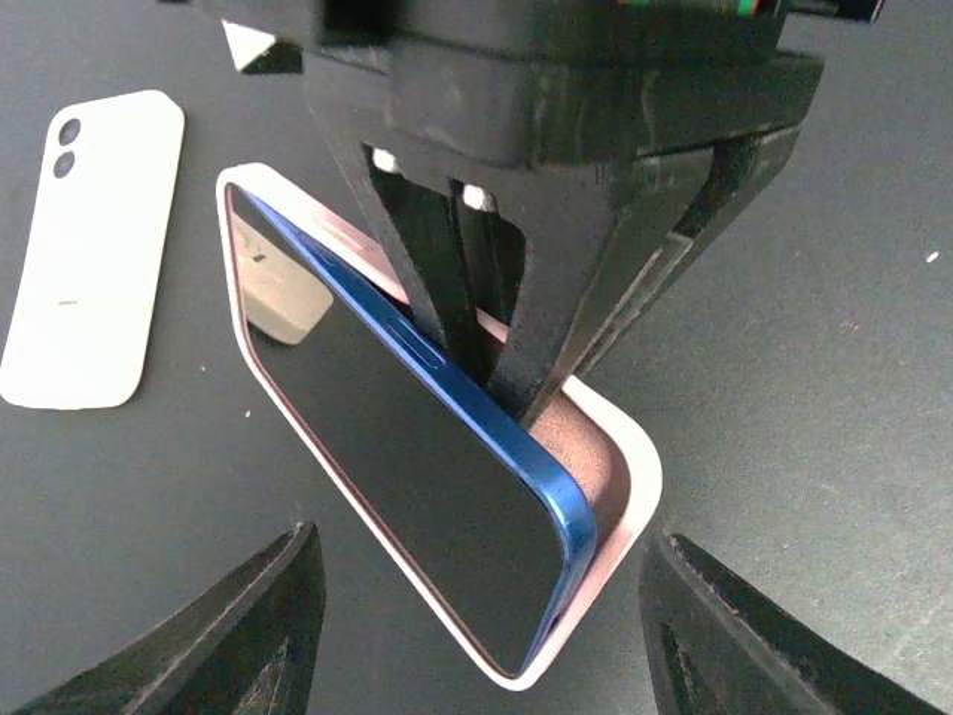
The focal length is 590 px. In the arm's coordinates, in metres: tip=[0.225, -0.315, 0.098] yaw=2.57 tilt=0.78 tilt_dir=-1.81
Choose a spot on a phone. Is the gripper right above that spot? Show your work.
Phone: at (75, 353)
Spot straight below the gripper: (509, 559)
Error right in the image: about -0.215 m
Error up in the image: about 0.078 m
Image right, in the arm's axes = (cos(yaw), sin(yaw)) = (cos(2.57), sin(2.57)) = (-0.841, 0.541)
Image up, in the arm's axes = (-sin(yaw), cos(yaw)) = (-0.541, -0.841)
Move = error right * image right + error up * image up = -0.215 * (-0.841, 0.541) + 0.078 * (-0.541, -0.841) = (0.139, -0.182) m
Target = tip + move = (0.225, -0.315) + (0.139, -0.182) = (0.364, -0.497) m
Distance to move = sqrt(0.139^2 + (-0.182)^2) = 0.229 m
Lined up (within 0.02 m)? 0.229 >= 0.02, so no
